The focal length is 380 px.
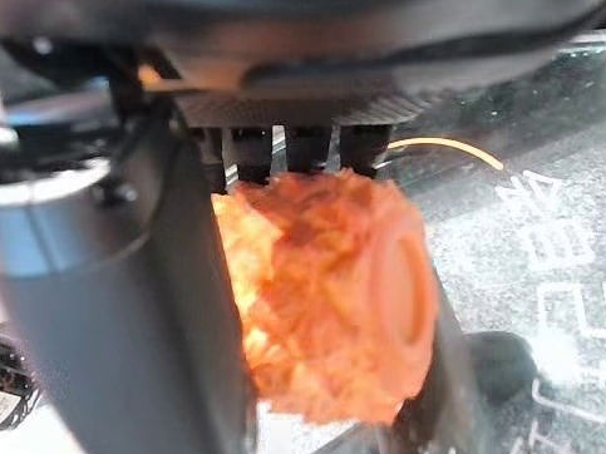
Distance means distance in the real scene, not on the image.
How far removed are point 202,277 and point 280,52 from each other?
37mm

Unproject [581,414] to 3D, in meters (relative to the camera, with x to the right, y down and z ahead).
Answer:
(0.089, 0.061, 0.129)

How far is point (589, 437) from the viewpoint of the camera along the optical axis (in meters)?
0.125

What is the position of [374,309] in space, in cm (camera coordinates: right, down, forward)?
(1.8, 2.1, 10.0)

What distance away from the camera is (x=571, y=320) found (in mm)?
144

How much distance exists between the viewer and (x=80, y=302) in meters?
0.050

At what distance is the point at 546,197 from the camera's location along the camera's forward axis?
0.173 m

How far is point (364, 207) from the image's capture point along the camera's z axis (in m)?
0.102

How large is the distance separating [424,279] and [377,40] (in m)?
0.080

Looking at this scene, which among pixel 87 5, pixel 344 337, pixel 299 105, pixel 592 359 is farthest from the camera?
pixel 592 359

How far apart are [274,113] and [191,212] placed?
2.8cm

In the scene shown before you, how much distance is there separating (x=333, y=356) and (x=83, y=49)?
0.084 meters

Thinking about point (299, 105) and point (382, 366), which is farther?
point (382, 366)

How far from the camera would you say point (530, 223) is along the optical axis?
0.171m

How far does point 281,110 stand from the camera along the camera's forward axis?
0.243 feet

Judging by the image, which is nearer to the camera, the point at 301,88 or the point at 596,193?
the point at 301,88

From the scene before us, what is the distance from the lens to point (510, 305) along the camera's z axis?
0.515 feet

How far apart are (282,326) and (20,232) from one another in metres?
0.062

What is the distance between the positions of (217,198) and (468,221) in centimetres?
13.0

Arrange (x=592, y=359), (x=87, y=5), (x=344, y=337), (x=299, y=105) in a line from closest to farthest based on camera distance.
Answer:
(x=87, y=5) < (x=299, y=105) < (x=344, y=337) < (x=592, y=359)

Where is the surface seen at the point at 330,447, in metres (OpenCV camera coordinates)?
(0.011, 0.094, 0.162)

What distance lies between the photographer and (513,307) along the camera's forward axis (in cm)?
15.6

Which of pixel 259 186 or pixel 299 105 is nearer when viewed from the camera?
pixel 299 105
